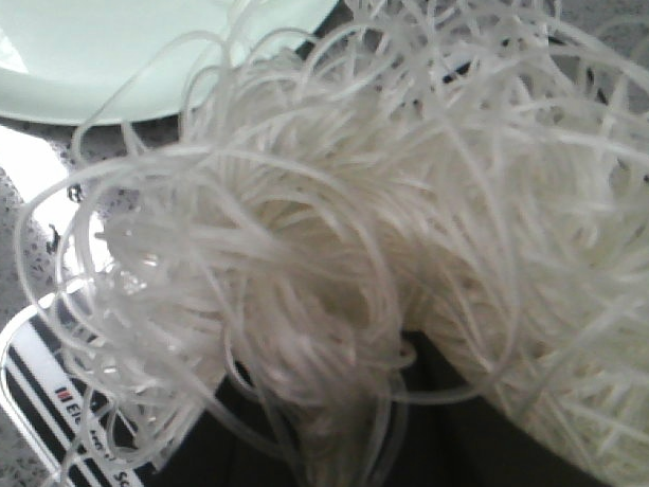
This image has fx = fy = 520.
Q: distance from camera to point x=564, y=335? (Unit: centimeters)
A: roughly 11.2 cm
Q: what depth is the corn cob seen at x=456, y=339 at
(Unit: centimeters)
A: corn cob not found
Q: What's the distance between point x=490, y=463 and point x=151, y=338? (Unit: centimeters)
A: roughly 7.2 cm
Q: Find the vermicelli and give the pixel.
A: x=305, y=257
